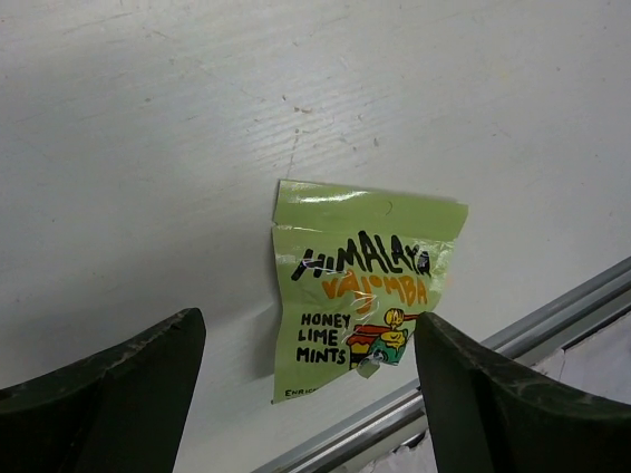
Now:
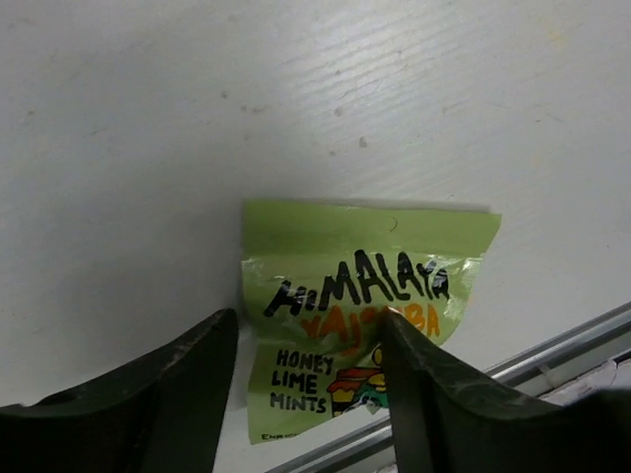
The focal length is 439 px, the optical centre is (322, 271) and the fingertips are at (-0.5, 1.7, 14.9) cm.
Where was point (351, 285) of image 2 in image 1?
[358, 256]
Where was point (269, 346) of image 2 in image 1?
[293, 310]
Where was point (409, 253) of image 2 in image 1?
[399, 236]
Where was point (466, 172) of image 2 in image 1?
[443, 170]
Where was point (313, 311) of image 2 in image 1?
[332, 274]
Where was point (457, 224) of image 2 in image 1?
[436, 212]
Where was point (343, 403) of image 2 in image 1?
[360, 354]
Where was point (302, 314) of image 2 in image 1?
[323, 276]
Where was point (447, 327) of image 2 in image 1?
[433, 298]
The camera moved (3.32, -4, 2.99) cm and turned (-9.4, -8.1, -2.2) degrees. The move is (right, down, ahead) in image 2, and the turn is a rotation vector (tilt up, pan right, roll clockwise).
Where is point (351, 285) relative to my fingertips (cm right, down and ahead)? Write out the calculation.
Match in image 1: (358, 256)
Lens distortion: small
Corrected for the turn = (358, 256) rotated by (9.4, 8.1, 2.2) degrees = (425, 184)
Disparity in y = 184 - 285 = -101 px
Pixels from centre = 184 - 271 = -87 px
Depth = (focal length · move down - pixels from centre · move ahead) / disparity = (439 · (-4) - (-87) · 2.99) / (-101) = (-1756 - (-260.13)) / (-101) = -1495.87 / (-101) = 14.8 cm
Right of the camera = (x - centre x) · depth / focal length = (351 - 322) · 14.8 / 439 = 1.0 cm
Down from the camera = (y - centre y) · depth / focal length = (285 - 271) · 14.8 / 439 = 0.5 cm
Offset = (right, down, depth) - fingertips = (1.0, 0.5, 14.8) - (-0.5, 1.7, 14.9) = (1.5, -1.2, -0.1) cm
Between the fingers? maybe
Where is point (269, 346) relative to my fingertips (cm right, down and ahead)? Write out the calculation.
Match in image 1: (293, 310)
Lens distortion: small
Corrected for the turn = (293, 310) rotated by (9.4, 8.1, 2.2) degrees = (355, 238)
Disparity in y = 238 - 346 = -108 px
Pixels from centre = 238 - 271 = -33 px
Depth = (focal length · move down - pixels from centre · move ahead) / disparity = (439 · (-4) - (-33) · 2.99) / (-108) = (-1756 - (-98.67)) / (-108) = -1657.33 / (-108) = 15.3 cm
Right of the camera = (x - centre x) · depth / focal length = (269 - 322) · 15.3 / 439 = -1.8 cm
Down from the camera = (y - centre y) · depth / focal length = (346 - 271) · 15.3 / 439 = 2.6 cm
Offset = (right, down, depth) - fingertips = (-1.8, 2.6, 15.3) - (-0.5, 1.7, 14.9) = (-1.3, 0.9, 0.4) cm
Between the fingers? yes
